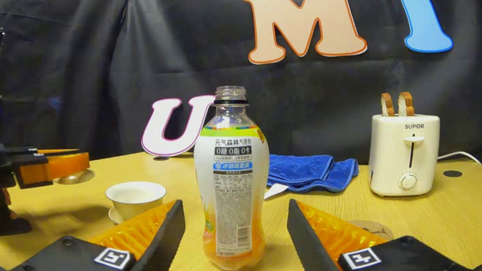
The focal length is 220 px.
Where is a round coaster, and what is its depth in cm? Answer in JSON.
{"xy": [374, 227], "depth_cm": 23.7}
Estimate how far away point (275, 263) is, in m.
0.20
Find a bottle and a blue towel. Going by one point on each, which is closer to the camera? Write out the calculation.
Bottle: pixel (232, 151), depth ~ 16.9 cm
Blue towel: pixel (298, 173), depth ~ 51.2 cm
Comparison: 16.9 < 51.2
Answer: bottle
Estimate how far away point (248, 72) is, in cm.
79.9
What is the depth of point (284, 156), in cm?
61.3
